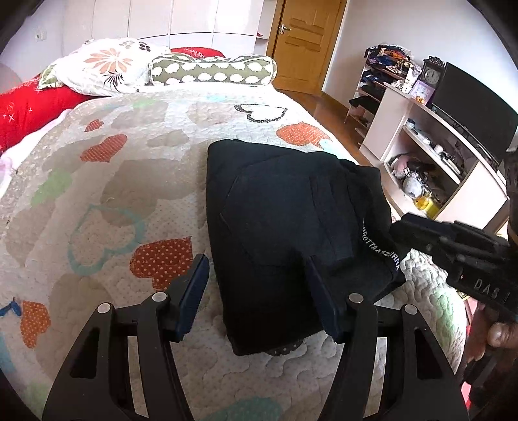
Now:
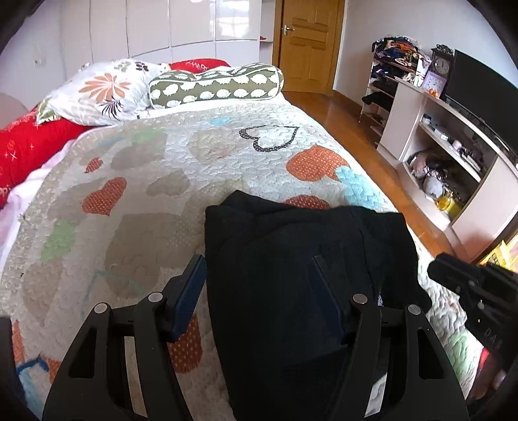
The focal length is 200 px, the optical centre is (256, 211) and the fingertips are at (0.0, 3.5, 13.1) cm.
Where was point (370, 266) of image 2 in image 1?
[351, 196]
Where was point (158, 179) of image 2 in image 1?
[158, 136]
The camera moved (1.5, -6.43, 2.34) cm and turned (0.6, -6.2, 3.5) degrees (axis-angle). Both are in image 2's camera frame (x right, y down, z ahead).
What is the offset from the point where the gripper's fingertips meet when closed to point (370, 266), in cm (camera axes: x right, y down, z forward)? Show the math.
Match in image 1: (351, 196)
Lens distortion: too large to triangulate
Depth by eye: about 14.4 cm
Right of the camera: about 9.6 cm
Down from the camera: about 4.6 cm
Offset = (right, down, depth) - fingertips = (9.6, 4.6, 14.4) - (0.0, 3.5, 13.1) = (9.6, 1.1, 1.3) cm
Between the fingers? no
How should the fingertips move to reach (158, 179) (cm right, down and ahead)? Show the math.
Match in image 1: (158, 136)
Lens distortion: too large to triangulate
Depth by eye: about 28.3 cm
Right of the camera: about -15.4 cm
Down from the camera: about -5.0 cm
Offset = (right, down, depth) - fingertips = (-15.4, -5.0, 28.3) - (0.0, 3.5, 13.1) = (-15.4, -8.5, 15.2) cm
Between the fingers? no
